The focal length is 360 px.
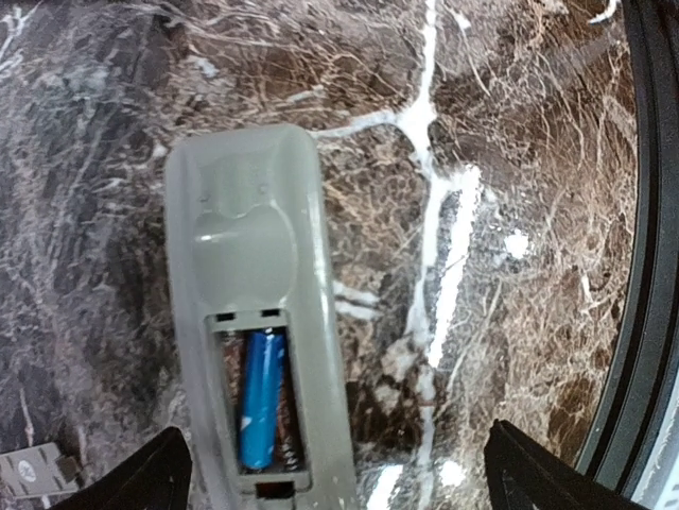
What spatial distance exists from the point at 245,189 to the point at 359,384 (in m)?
0.072

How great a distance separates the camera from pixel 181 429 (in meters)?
0.114

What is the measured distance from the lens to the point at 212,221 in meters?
0.097

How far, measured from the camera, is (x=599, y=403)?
119 mm

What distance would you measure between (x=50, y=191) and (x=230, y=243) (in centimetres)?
9.3

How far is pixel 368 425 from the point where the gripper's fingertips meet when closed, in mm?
26

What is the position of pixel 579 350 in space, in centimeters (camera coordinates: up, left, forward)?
(-3.8, -10.1, 12.0)

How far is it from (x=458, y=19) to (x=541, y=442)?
180mm

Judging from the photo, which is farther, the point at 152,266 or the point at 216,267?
the point at 152,266

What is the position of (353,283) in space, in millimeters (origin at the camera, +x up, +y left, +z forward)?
(-9, -8, 119)

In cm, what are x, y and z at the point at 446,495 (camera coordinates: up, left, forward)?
(-9.2, -4.5, 11.5)

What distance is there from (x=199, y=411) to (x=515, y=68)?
17.3cm

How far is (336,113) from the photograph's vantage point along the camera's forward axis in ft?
0.401

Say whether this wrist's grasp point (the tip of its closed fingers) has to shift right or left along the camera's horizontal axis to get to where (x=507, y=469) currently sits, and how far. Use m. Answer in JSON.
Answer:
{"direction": "right", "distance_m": 0.043}

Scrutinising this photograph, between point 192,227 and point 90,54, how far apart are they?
110mm

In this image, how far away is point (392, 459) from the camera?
0.116m

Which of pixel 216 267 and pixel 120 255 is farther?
pixel 120 255

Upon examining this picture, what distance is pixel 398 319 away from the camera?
0.119 metres

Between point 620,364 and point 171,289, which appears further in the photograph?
point 620,364

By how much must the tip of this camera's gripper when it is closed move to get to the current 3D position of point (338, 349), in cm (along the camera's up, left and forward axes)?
(2.8, 0.0, 0.8)

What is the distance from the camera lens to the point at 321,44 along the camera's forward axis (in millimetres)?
124

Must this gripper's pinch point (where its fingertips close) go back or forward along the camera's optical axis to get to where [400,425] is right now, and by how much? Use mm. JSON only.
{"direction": "forward", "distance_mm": 24}

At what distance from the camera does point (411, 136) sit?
123mm

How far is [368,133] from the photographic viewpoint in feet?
0.401

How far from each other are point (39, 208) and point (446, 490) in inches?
7.77
